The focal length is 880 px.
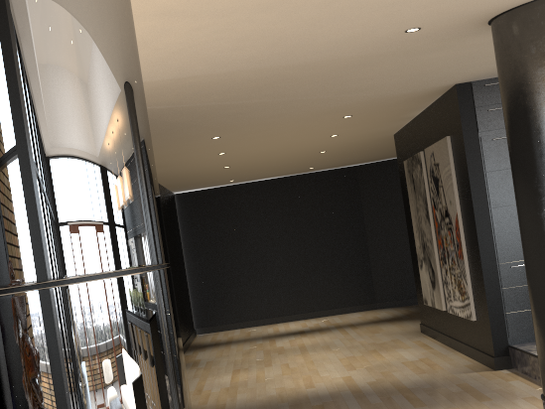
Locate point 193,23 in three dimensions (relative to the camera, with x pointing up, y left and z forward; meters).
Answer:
(0.97, 0.43, 4.80)

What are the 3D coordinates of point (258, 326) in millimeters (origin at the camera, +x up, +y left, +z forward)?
(-2308, 263, 16572)

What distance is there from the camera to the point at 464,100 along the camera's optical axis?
8.56 metres

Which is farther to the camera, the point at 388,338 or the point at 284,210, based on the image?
the point at 284,210

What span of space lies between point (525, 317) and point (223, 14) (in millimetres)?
5013

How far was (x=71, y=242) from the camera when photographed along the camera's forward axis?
0.94 metres

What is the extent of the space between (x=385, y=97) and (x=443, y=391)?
9.41ft

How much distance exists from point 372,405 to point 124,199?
6804 millimetres

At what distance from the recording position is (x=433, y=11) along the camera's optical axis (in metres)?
5.50

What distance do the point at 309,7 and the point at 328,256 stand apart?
12.0m

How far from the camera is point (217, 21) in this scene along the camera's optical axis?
4852mm

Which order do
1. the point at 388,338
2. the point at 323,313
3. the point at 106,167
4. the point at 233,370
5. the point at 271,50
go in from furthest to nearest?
the point at 323,313 → the point at 388,338 → the point at 233,370 → the point at 271,50 → the point at 106,167

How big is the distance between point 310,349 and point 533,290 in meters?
6.32

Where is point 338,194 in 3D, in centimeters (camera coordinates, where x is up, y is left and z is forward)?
(18, -122, 1675)

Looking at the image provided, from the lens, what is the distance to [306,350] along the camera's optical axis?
11881mm

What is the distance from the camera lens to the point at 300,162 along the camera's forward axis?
562 inches

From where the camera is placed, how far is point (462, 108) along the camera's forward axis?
8.56 metres

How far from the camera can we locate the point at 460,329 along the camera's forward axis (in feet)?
32.1

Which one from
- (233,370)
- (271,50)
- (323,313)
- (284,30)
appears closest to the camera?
(284,30)

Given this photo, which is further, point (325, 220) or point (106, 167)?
point (325, 220)

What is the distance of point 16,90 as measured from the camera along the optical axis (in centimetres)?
91

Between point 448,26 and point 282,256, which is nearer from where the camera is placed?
point 448,26

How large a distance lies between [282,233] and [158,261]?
1559cm
